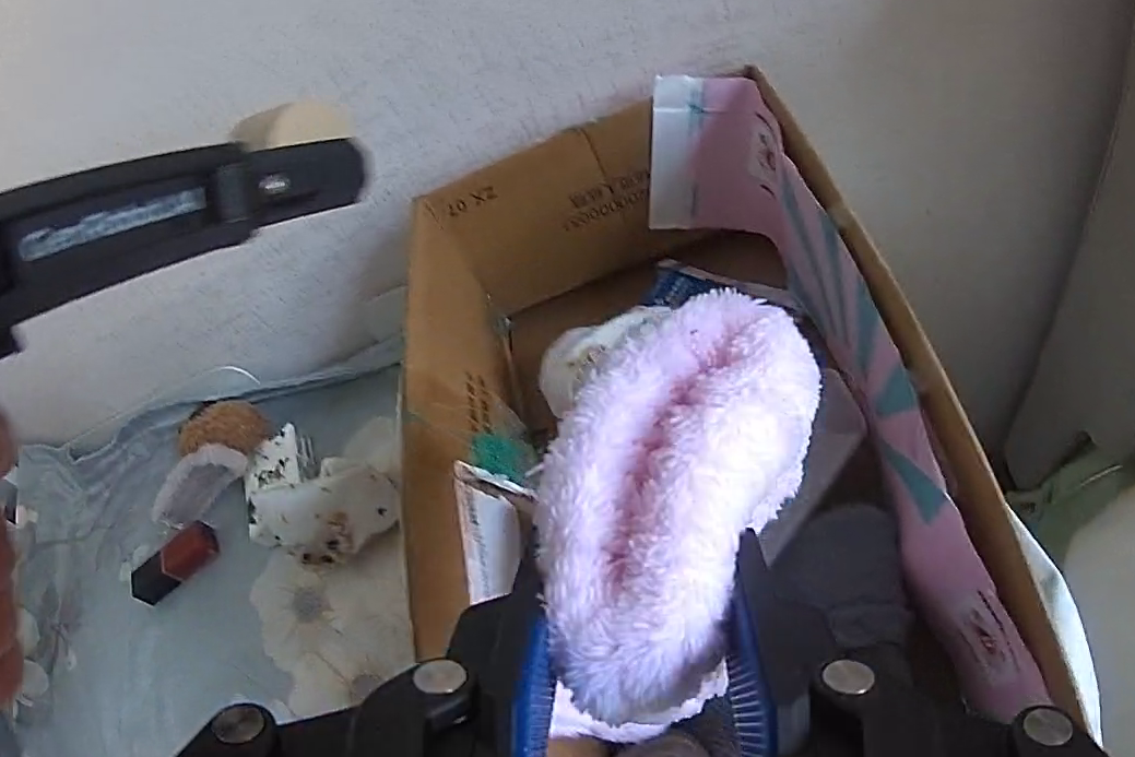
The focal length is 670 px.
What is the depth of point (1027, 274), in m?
0.450
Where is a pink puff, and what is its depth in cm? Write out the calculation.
Location: (681, 442)
Opposite edges: (547, 452), (739, 537)
Span in the image = sqrt((739 - 547)^2 + (537 - 452)^2) = 210 px
True span: about 3.3 cm
Depth = focal length * true span / span in the image = 670 * 3.3 / 210 = 10.5 cm
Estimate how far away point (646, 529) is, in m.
0.095
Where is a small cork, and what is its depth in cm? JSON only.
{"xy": [226, 423], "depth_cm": 33.2}
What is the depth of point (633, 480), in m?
0.100
